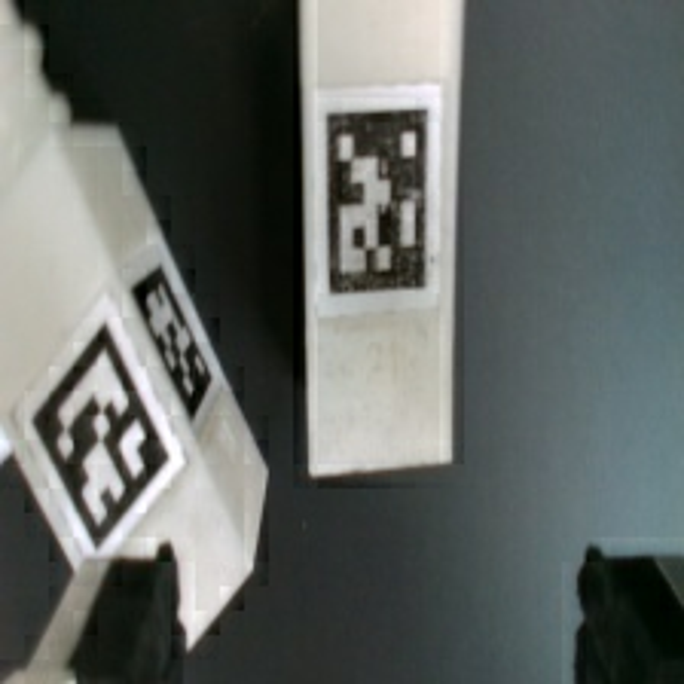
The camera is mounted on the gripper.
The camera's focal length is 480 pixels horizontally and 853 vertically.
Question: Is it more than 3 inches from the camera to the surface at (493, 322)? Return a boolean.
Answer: True

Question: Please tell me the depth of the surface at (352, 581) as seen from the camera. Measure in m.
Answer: The camera is 0.137 metres from the surface at (352, 581).

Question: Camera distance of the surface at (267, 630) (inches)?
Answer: Approximately 5.4 inches.

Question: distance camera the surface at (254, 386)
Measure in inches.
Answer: About 5.1 inches.

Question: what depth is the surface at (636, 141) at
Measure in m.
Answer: Roughly 0.125 metres from the viewpoint.

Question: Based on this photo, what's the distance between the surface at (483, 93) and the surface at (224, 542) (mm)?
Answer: ~87 millimetres

